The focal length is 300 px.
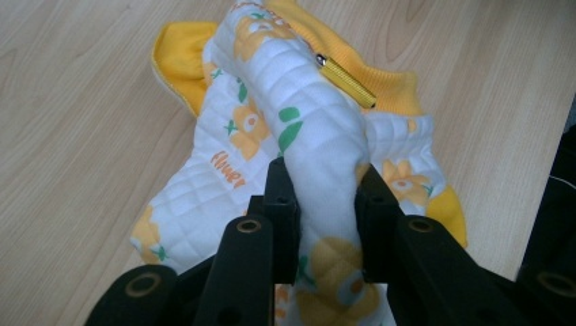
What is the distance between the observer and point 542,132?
0.696ft

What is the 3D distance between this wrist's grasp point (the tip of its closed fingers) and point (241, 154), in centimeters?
4.1

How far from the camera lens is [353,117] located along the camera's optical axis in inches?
3.59

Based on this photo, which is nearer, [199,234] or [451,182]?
[199,234]

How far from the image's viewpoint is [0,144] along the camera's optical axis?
21.9cm

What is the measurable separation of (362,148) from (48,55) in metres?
0.272

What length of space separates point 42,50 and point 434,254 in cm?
30.6

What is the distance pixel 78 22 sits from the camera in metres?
0.239

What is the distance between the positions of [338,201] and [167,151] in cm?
16.9

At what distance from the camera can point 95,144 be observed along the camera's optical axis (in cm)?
21.7

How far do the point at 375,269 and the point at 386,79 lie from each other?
114 mm

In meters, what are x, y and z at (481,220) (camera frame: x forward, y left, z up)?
(0.201, -0.133, -0.039)

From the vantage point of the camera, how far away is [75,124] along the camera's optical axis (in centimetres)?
22.1

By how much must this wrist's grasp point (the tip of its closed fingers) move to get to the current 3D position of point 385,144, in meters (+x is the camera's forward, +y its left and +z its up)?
(0.031, -0.038, 0.017)

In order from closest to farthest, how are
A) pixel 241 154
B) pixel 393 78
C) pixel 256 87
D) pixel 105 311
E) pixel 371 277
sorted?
pixel 105 311, pixel 371 277, pixel 256 87, pixel 241 154, pixel 393 78

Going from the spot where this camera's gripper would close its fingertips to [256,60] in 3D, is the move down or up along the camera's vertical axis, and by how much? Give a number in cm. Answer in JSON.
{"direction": "up", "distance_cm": 4.4}

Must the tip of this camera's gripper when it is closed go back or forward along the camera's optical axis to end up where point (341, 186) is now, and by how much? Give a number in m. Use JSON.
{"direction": "back", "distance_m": 0.032}

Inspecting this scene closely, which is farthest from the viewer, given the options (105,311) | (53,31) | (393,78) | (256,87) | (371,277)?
(53,31)

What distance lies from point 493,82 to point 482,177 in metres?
0.074

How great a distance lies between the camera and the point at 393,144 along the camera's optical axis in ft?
0.483

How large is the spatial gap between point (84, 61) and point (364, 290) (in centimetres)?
26.3

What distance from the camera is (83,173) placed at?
213mm

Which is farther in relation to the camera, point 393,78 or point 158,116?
point 158,116

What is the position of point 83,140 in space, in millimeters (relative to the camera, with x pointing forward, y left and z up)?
(218, 153, 17)

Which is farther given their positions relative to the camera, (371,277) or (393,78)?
(393,78)

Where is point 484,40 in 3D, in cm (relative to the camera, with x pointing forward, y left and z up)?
(22.7, -15.2, 9.6)

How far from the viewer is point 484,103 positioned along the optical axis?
0.217 m
